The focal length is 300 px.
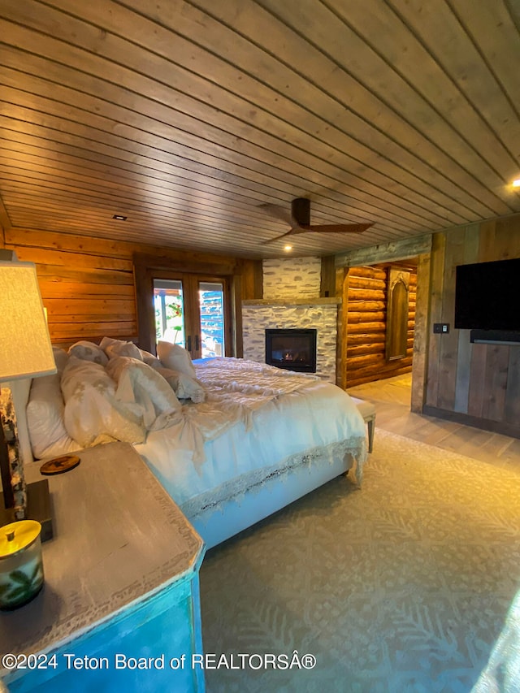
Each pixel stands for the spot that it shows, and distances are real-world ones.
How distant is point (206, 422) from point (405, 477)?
6.10 ft

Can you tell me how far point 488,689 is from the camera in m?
1.15

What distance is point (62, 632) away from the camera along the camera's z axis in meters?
0.62

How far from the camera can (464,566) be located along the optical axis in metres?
1.68

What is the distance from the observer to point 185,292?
4.66 metres

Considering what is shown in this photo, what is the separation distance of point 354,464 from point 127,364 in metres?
2.10

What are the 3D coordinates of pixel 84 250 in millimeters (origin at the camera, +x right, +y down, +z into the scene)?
(-2155, -1180, 3682)

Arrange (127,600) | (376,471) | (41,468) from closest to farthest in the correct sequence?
(127,600) → (41,468) → (376,471)

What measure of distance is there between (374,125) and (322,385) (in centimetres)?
169

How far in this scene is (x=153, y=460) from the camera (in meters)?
1.52

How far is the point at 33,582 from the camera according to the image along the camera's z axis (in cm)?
68

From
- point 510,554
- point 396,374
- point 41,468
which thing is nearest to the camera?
point 41,468

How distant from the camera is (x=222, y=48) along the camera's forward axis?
3.74 feet

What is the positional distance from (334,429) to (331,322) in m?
3.09

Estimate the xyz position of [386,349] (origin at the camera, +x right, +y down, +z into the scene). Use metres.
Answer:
(2.54, 0.07, 6.02)

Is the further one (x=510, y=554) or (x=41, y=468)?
(x=510, y=554)

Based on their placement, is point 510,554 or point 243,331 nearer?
point 510,554

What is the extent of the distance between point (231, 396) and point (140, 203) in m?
1.91

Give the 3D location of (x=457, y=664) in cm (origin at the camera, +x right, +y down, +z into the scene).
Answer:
(81, 130, 123)

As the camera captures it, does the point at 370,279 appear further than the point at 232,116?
Yes

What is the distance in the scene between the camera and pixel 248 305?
5.24 meters

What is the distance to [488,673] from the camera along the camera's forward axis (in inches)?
47.1

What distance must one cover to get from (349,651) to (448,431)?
2882mm
